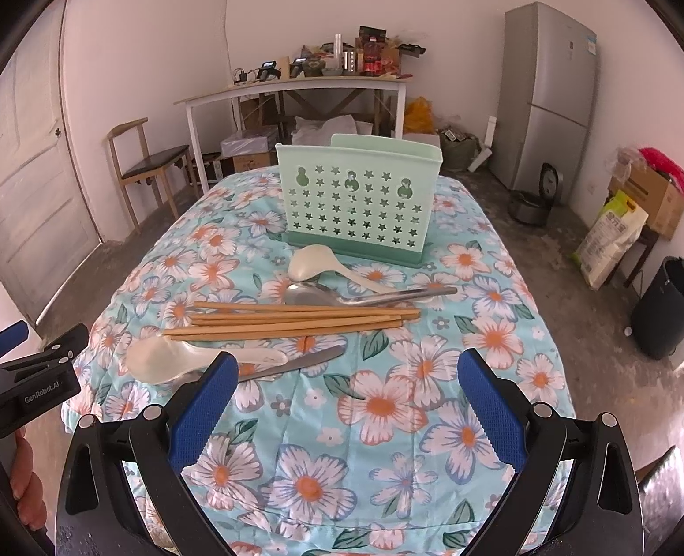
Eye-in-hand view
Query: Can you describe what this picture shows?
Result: A two-fingered gripper faces a table with a floral cloth, where spoons, chopsticks and other utensils lie in front of a green holder, with a fridge and a cluttered table in the background.
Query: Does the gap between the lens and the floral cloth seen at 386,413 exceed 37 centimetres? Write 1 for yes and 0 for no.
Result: 0
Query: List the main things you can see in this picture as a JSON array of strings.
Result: ["green utensil holder", "white spoons", "metal utensils", "wooden chopsticks", "floral tablecloth", "refrigerator", "chair", "door", "white table", "gripper"]
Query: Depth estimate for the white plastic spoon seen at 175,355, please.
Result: Approximately 22.2 centimetres.
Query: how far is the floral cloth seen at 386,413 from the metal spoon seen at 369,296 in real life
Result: Approximately 12.7 centimetres.
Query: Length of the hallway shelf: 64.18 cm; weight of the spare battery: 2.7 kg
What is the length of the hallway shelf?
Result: The hallway shelf is 64.18 cm long.
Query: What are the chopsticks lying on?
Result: The floral tablecloth
